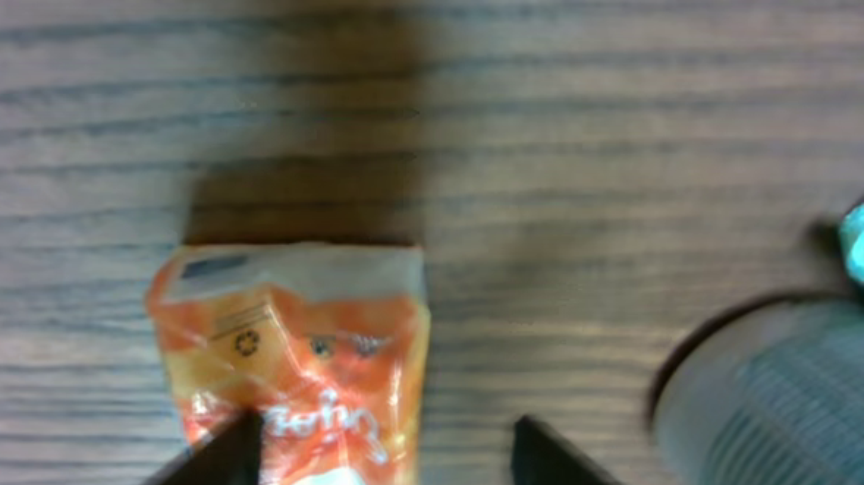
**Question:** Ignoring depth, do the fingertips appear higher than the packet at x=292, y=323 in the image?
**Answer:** No.

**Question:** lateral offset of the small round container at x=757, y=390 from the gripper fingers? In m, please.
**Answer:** Estimate: 0.085m right.

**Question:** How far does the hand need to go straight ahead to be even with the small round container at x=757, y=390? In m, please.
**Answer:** Something like 0.016m.

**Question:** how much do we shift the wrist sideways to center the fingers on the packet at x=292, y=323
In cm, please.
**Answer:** About 1.7cm left, I think.

